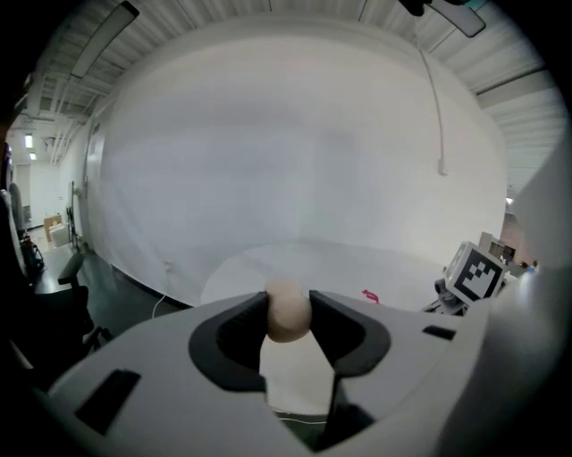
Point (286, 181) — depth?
About 60.0 cm from the camera.

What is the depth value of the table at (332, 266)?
Around 42.5 cm.

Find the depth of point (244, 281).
Approximately 30.3 cm.

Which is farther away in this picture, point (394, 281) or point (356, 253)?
Farther: point (356, 253)

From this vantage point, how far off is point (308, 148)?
Somewhere near 55.9 cm.

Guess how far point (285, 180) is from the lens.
59.9 cm or so.

